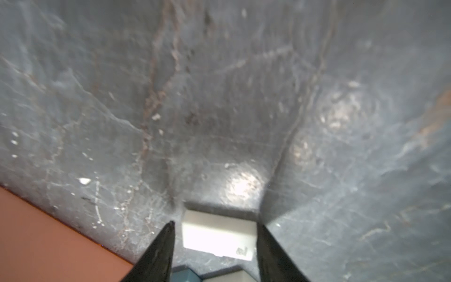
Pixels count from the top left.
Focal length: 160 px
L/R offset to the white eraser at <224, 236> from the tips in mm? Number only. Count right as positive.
4

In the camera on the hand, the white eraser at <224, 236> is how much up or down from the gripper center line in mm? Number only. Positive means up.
-3

